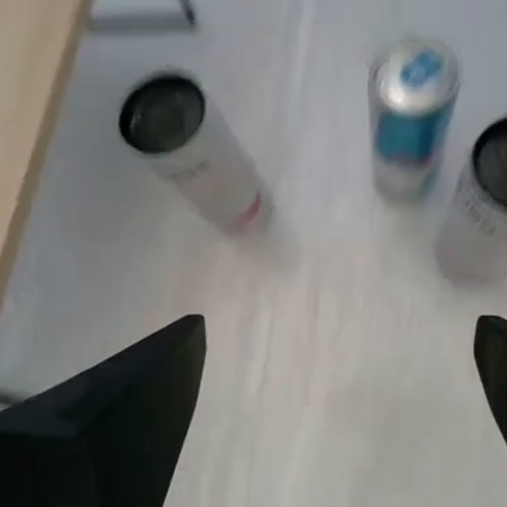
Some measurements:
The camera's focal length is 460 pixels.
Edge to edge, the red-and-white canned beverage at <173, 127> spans 5.0 centimeters.
